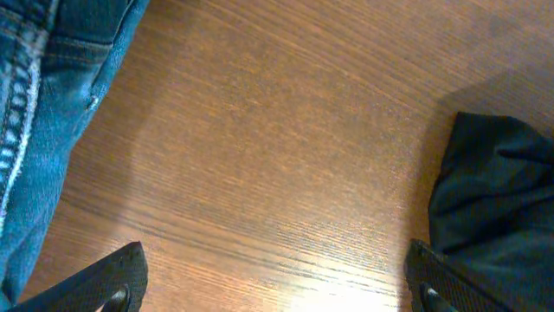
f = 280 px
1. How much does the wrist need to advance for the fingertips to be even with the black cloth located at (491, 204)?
13 centimetres or so.
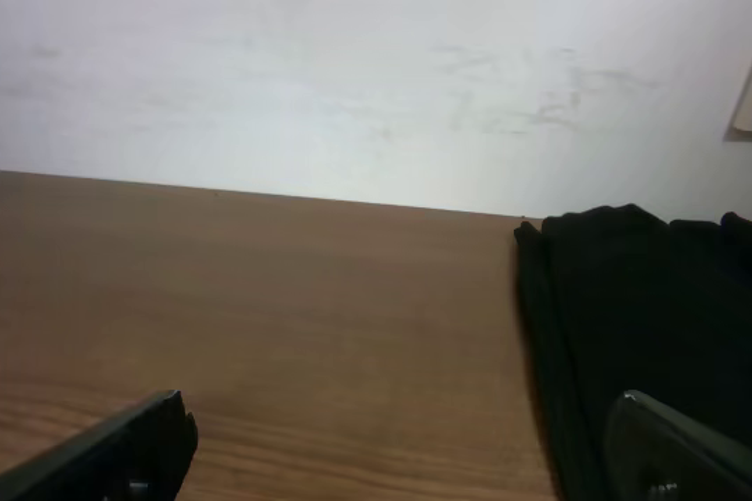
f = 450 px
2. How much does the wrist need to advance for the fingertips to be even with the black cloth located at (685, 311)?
28 centimetres or so.
